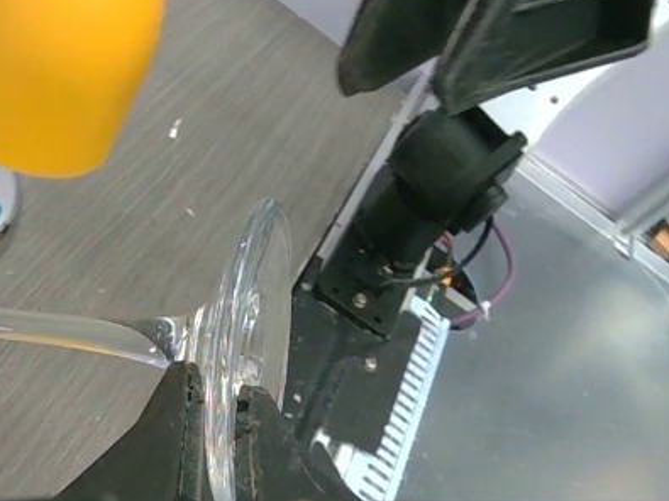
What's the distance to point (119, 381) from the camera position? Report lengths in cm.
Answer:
43.9 cm
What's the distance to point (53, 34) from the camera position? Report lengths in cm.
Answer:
23.9 cm
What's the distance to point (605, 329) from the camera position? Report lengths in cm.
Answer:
75.7 cm
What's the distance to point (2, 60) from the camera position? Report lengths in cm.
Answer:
24.1 cm
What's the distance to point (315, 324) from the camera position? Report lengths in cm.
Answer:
55.4 cm
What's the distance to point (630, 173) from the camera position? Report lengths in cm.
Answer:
88.7 cm
